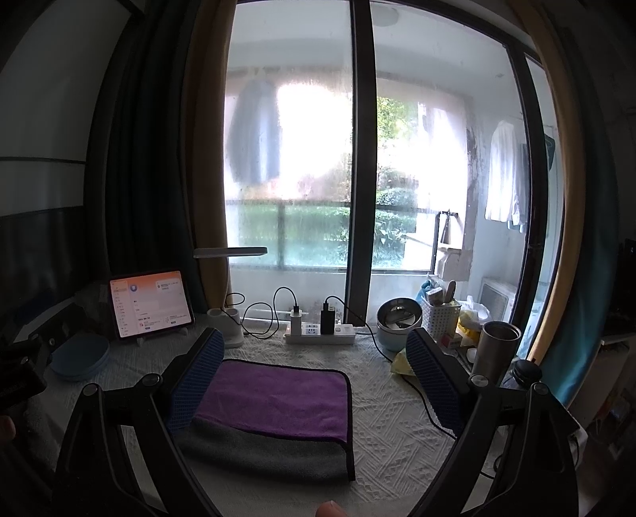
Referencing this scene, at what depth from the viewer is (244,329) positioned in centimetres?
68.3

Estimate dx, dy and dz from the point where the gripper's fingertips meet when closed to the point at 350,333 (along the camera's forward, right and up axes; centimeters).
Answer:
(52.1, 9.8, -16.5)

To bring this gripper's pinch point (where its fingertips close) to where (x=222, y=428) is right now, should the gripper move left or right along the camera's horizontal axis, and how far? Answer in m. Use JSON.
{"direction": "left", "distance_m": 0.152}

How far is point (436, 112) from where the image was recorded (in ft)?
2.26

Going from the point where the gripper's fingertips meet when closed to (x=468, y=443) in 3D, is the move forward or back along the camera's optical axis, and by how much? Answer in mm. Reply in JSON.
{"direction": "back", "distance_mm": 88}

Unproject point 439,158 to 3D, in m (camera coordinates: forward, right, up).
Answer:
(0.735, 0.443, 0.363)

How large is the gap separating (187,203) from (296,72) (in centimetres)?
57.6

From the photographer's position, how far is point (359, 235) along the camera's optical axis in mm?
762

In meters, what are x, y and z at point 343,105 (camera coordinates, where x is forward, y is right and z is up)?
(0.705, 0.099, 0.520)

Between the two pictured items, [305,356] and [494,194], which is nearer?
[305,356]

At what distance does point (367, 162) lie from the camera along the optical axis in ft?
2.33

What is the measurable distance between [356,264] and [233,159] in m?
0.53

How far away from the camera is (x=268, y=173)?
2.451 feet

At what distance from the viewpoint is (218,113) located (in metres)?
0.54

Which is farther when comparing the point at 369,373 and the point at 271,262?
the point at 271,262

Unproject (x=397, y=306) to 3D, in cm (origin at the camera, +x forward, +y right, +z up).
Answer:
(62.1, 22.3, -12.5)

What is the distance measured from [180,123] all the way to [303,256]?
57.4 centimetres

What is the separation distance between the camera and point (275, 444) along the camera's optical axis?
11.81 inches

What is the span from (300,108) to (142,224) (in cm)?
62.8

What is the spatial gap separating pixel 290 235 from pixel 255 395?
1.702ft

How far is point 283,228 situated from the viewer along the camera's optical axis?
0.79 metres

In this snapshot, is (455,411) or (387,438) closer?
(455,411)

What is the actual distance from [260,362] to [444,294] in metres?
0.52

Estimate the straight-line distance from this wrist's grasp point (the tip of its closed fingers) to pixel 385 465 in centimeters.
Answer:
32.1

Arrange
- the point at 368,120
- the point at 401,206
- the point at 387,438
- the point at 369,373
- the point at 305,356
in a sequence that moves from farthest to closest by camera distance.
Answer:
the point at 401,206
the point at 368,120
the point at 305,356
the point at 369,373
the point at 387,438

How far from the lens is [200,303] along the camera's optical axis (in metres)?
0.71

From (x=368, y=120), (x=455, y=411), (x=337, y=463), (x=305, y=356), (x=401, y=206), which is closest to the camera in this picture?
(x=455, y=411)
